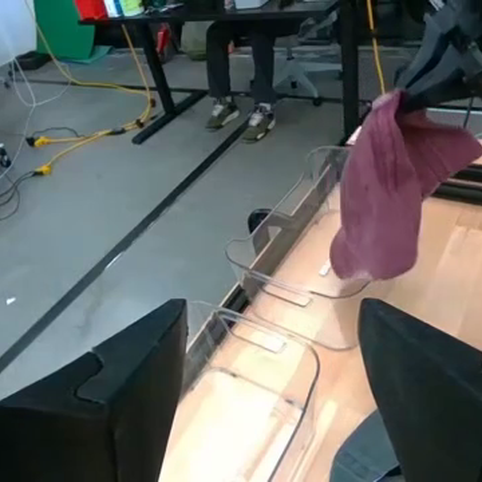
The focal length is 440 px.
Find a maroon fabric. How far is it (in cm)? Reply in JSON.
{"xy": [371, 236], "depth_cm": 36.2}
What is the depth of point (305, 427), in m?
0.441
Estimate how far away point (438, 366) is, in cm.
6.8
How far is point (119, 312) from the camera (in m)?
1.867
